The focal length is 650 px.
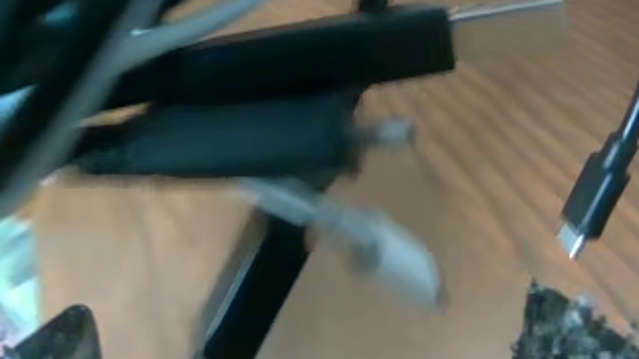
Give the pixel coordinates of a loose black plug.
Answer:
(588,205)

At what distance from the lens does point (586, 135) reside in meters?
0.324

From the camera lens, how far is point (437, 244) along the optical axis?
37.1 cm

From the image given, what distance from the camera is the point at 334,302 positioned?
1.365ft

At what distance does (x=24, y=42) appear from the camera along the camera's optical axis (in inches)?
5.07

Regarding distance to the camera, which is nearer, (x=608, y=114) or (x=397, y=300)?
(x=608, y=114)

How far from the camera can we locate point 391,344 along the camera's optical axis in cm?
37.2

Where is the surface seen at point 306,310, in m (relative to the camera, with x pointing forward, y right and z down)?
(0.432, -0.009, 0.085)

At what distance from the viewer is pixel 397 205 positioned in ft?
1.320

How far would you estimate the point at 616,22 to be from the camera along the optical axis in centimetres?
33.2

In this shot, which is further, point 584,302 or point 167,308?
point 167,308

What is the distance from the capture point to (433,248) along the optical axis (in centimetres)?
37.2

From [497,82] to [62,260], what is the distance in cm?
59.7

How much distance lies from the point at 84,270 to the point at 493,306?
523 mm

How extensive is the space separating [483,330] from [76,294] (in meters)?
0.519

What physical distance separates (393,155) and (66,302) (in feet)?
1.558

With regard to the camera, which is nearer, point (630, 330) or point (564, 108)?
point (630, 330)

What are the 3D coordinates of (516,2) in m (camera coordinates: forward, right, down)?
(0.385, 0.119, -0.107)
